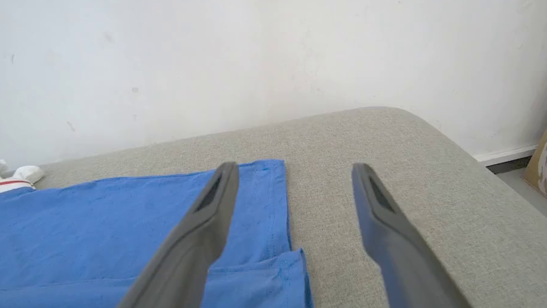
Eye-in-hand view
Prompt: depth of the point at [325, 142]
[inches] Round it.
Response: 16 in

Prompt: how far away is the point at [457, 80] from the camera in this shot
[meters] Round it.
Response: 0.59 m

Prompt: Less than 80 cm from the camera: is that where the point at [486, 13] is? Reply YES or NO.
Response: YES

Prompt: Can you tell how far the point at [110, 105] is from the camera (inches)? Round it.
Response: 20 in

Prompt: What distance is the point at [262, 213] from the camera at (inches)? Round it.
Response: 12 in

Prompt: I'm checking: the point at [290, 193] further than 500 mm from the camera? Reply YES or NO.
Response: NO

